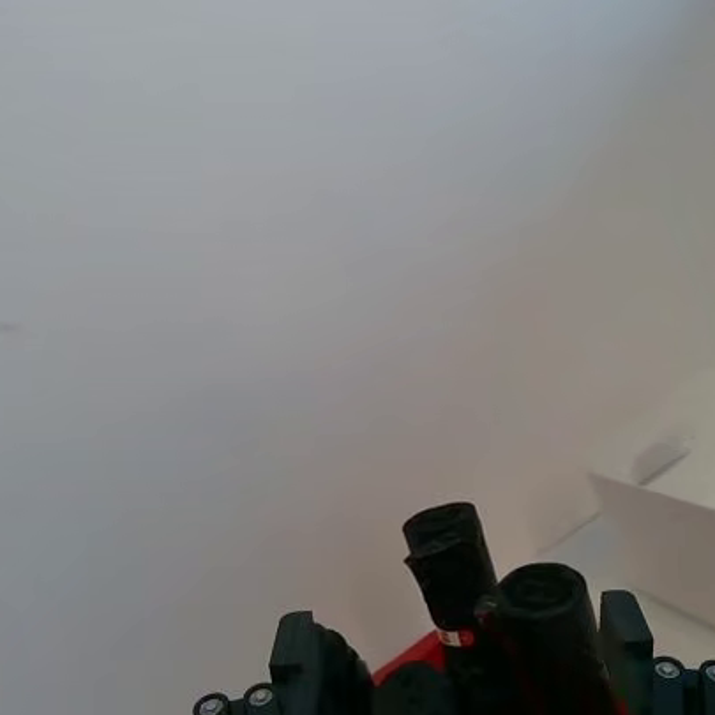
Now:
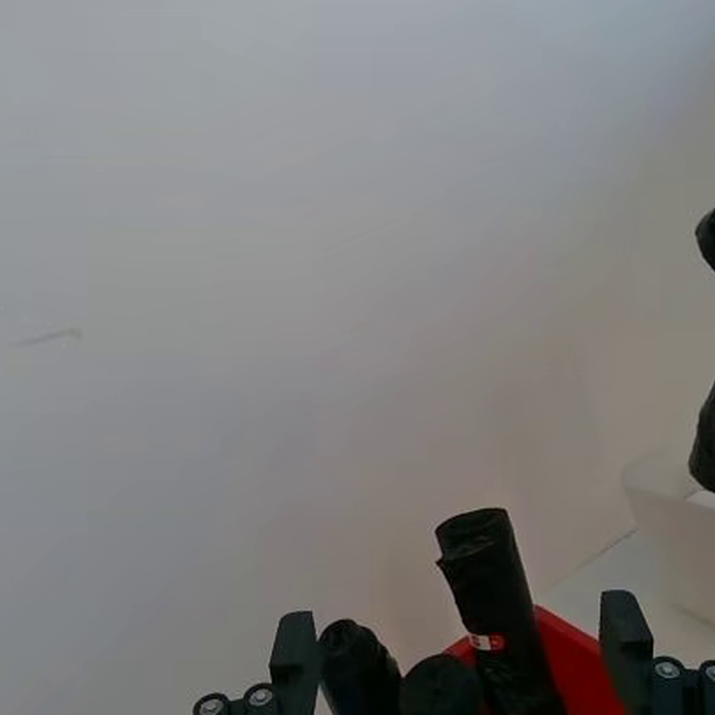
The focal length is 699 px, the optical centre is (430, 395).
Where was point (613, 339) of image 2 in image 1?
[575, 325]
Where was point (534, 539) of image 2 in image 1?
[498, 527]
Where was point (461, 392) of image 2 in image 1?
[424, 382]
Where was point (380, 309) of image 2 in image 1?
[339, 299]
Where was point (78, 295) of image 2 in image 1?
[17, 289]
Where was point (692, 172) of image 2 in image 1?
[652, 155]
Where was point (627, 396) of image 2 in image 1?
[589, 382]
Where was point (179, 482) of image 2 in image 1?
[132, 483]
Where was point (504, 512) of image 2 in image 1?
[471, 507]
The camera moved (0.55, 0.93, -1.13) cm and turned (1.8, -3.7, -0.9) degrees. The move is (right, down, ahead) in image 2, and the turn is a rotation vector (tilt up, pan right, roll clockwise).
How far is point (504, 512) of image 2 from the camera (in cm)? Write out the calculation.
Same point in image 1: (471, 507)
Lens distortion: small
Corrected for the turn = (471, 507) rotated by (-1.8, 3.7, 0.9) degrees = (515, 531)
Disparity in y = 531 - 512 = 19 px
Pixels from centre = 531 - 395 = 136 px
Depth = (focal length * move down - pixels from centre * move ahead) / disparity = (699 * 0.93 - 136 * (-1.13)) / 19 = (650.07 - (-153.68)) / 19 = 803.75 / 19 = 42.3 cm
